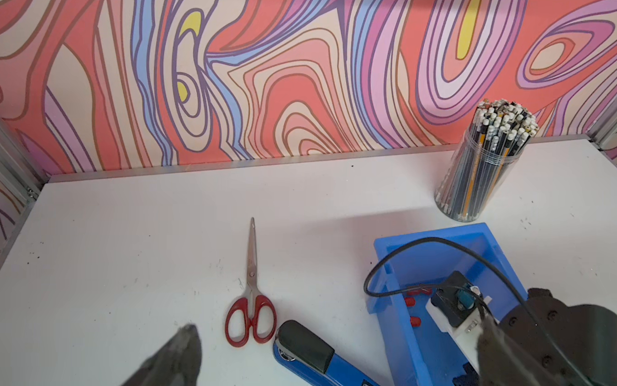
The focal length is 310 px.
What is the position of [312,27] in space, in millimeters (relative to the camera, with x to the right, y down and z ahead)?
(7, -236, 452)

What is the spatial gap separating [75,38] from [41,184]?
0.869 ft

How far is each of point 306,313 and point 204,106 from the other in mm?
347

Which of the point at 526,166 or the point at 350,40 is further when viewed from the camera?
the point at 526,166

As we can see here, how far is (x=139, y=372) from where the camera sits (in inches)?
3.28

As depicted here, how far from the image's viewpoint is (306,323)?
0.418m

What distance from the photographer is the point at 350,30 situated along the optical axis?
46.0 centimetres

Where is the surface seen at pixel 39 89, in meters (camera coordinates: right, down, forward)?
(-0.378, -0.139, 0.460)

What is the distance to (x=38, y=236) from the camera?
1.599ft

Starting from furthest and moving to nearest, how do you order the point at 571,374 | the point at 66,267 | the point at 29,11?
1. the point at 66,267
2. the point at 29,11
3. the point at 571,374

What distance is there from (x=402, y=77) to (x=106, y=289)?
0.548 meters

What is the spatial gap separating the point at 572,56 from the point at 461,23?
27.7cm

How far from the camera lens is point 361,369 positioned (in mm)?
387

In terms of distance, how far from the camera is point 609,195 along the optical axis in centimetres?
56.0

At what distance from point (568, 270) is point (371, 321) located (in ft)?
1.105

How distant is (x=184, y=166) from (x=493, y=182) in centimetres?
53.5

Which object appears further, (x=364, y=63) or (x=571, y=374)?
(x=364, y=63)

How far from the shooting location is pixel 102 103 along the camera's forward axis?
49.0cm

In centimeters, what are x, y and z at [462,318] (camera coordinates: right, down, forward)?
(13.6, 10.2, 26.4)

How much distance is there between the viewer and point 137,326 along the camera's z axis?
0.415 metres

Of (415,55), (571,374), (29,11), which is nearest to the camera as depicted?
(571,374)

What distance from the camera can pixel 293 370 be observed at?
0.374 metres

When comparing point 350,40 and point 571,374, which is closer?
point 571,374
